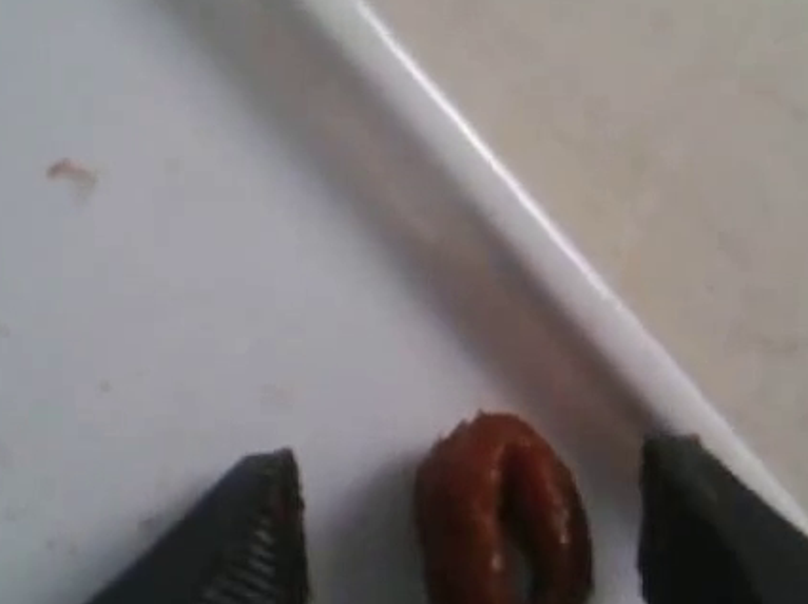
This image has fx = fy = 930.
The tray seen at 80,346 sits 0.06 meters from the gripper's fingertips.
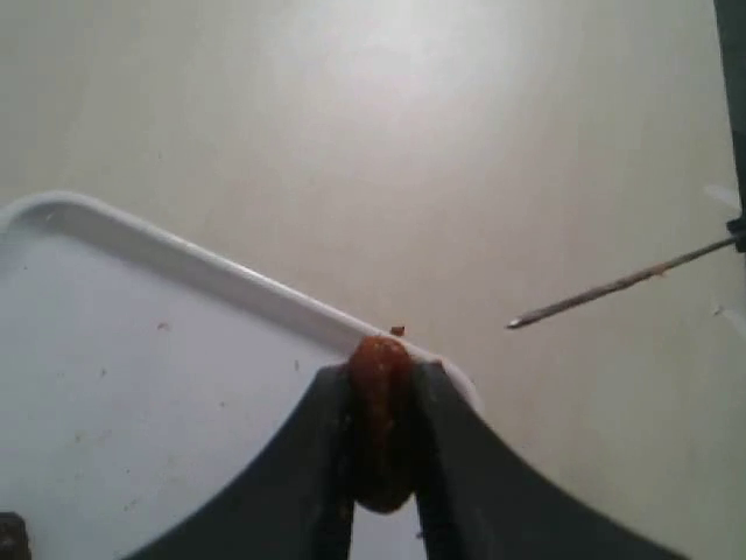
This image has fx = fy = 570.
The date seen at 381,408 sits 0.01 meters from the gripper's fingertips.
